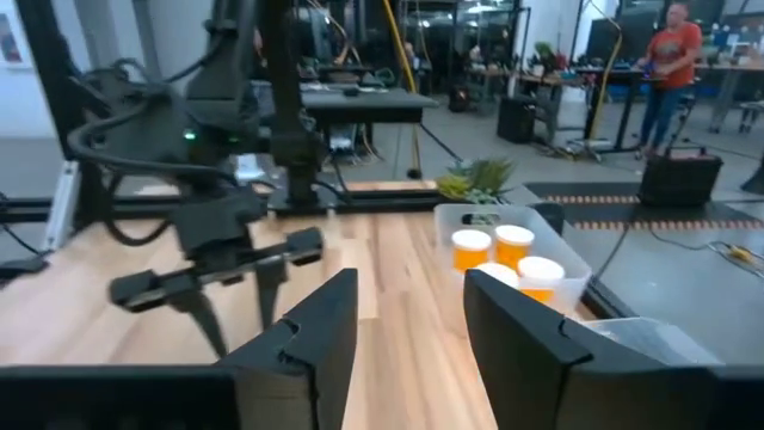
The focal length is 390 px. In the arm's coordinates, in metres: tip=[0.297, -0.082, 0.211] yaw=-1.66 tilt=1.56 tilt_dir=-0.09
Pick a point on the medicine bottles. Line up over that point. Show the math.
Medicine bottles: pixel (473, 249)
Where the gripper would land: below the image
Error right in the image: about 0.106 m
Error up in the image: about 0.317 m
Image right, in the arm's axes = (cos(yaw), sin(yaw)) = (cos(-1.66), sin(-1.66)) = (-0.089, -0.996)
Image up, in the arm's axes = (-sin(yaw), cos(yaw)) = (0.996, -0.089)
Move = error right * image right + error up * image up = 0.106 * (-0.089, -0.996) + 0.317 * (0.996, -0.089) = (0.306, -0.134) m
Goal = tip + move = (0.297, -0.082) + (0.306, -0.134) = (0.603, -0.216) m
Length of the move = sqrt(0.306^2 + (-0.134)^2) = 0.334 m
Lined up to begin with (within 0.02 m)? 0.334 >= 0.02, so no
